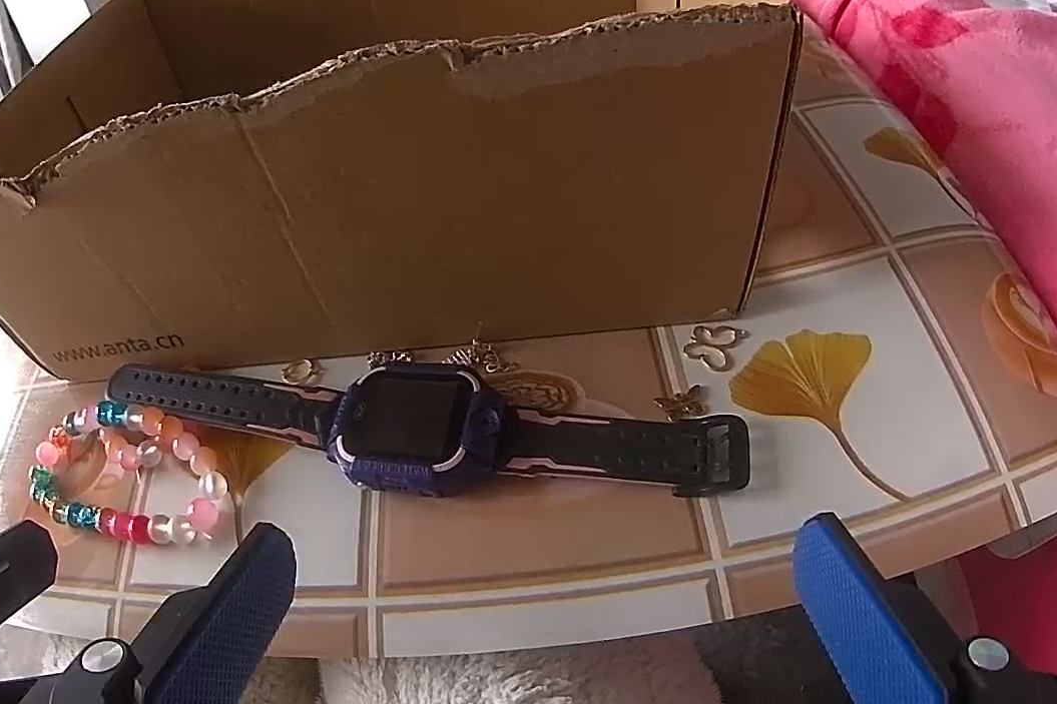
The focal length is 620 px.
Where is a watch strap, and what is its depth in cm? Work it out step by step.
Position in the image: (697, 456)
Endpoints: (499, 449), (749, 456)
Size in the image = sqrt((749 - 499)**2 + (456 - 449)**2) = 250 px
Physical size ~ 7.3 cm
Depth = focal length * physical size / size in the image = 620 * 7.3 / 250 = 18.1 cm
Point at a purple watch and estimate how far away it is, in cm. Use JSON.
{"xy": [425, 429], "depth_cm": 17.9}
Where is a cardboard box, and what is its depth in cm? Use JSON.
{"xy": [292, 148], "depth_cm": 14.4}
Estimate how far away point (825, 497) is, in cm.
16.5
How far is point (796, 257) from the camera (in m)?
0.218
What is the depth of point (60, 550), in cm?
17.6
